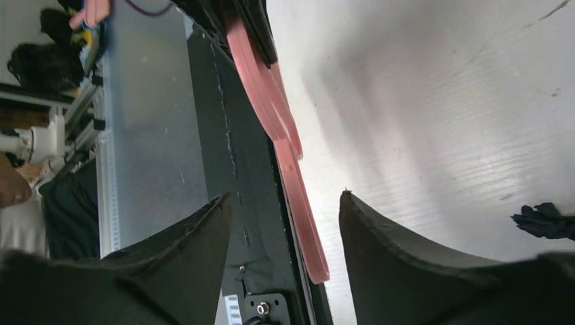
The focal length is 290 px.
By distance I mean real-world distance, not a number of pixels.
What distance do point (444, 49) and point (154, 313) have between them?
0.259 m

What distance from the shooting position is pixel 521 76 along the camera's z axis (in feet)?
0.652

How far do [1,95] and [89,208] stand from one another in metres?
1.962

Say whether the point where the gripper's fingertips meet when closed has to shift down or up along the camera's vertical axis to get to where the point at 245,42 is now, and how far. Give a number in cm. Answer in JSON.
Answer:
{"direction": "up", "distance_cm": 7.8}

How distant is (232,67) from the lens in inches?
15.91

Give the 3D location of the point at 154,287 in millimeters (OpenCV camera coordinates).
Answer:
(-29, 26, 62)

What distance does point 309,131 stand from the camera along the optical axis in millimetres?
312

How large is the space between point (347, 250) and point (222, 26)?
0.120m

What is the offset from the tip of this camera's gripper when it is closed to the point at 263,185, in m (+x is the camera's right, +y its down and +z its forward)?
(-0.028, 0.007, 0.205)

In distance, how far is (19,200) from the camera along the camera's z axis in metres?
0.698

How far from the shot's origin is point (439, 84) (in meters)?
0.232

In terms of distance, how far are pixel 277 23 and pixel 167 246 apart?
334 millimetres

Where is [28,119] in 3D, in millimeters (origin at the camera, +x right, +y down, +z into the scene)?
(-1989, -350, 2224)

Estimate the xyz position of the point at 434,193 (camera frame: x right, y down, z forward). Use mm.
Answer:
(116, 22, 229)

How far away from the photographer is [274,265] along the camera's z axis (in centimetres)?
33.6

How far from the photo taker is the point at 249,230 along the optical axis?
36.4 cm

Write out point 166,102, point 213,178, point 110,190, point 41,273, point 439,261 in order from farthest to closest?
point 110,190 > point 166,102 > point 213,178 > point 439,261 > point 41,273

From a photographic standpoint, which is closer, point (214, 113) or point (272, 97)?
point (272, 97)

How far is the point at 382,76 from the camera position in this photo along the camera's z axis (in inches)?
10.35

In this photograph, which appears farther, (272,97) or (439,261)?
(272,97)

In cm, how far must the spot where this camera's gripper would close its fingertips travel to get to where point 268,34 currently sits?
8.6

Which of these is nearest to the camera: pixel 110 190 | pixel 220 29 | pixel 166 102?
pixel 220 29

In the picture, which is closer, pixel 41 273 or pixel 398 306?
pixel 41 273

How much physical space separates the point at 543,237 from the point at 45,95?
2.867m

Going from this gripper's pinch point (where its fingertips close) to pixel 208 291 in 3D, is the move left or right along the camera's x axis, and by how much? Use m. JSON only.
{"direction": "left", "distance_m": 0.027}

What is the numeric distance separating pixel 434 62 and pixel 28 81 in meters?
2.724

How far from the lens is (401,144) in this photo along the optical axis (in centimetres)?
24.9
